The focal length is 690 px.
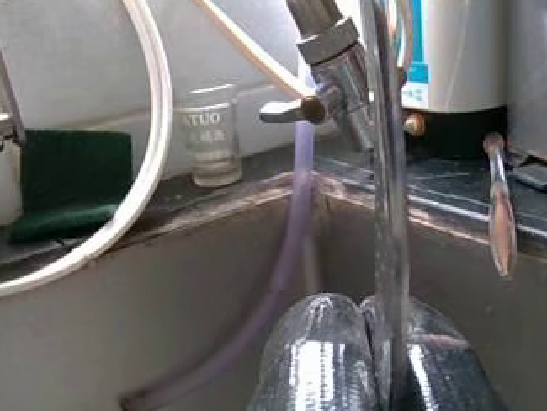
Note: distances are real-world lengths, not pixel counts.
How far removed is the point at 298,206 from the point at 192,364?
0.119m

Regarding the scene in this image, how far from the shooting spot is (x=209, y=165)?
43.1cm

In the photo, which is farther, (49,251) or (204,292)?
(204,292)

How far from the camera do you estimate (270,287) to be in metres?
0.441

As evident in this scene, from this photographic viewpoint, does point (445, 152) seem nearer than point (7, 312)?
No

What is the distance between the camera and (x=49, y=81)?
0.402 metres

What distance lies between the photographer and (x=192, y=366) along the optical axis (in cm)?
41.9

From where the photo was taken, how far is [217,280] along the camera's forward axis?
41.9cm

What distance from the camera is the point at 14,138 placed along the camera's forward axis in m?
0.362

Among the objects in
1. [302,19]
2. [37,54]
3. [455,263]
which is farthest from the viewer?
[37,54]

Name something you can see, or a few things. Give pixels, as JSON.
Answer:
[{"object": "thin clear strip", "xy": [391, 196]}]

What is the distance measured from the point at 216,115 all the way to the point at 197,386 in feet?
0.555

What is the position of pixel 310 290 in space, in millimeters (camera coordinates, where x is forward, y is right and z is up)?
(451, 25, -57)

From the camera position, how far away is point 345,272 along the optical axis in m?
0.422

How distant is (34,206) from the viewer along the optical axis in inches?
16.00

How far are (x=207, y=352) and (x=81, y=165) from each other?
0.448 ft

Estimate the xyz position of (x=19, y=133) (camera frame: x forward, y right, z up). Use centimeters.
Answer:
(36.0, -13.0, 3.6)

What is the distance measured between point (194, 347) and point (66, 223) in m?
0.108
